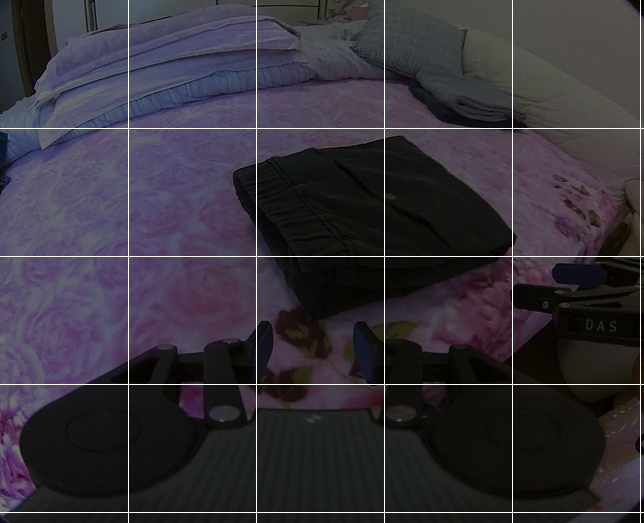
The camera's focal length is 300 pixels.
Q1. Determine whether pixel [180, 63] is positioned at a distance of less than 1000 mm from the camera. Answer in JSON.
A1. {"result": true}

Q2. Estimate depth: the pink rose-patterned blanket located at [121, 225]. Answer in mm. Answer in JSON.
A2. {"result_mm": 362}

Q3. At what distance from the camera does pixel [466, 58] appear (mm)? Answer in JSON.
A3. {"result_mm": 899}

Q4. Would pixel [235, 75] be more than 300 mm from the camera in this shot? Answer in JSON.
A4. {"result": true}

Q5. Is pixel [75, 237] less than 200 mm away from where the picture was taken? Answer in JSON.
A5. {"result": false}

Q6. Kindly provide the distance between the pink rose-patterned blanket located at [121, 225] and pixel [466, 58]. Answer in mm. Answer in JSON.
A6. {"result_mm": 1277}

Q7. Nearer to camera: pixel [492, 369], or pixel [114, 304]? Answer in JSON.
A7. {"result": "pixel [492, 369]"}

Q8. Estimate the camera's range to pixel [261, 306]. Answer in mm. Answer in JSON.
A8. {"result_mm": 288}

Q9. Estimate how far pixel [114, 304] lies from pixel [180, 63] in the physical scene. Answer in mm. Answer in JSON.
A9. {"result_mm": 653}

